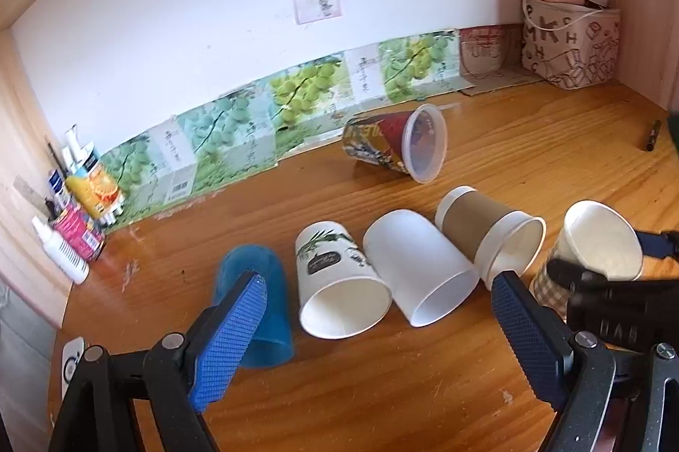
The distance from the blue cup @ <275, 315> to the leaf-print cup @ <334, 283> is 5.9 centimeters.
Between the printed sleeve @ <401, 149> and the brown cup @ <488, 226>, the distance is 13.3 centimeters.
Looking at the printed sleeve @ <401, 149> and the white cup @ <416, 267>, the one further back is the printed sleeve.
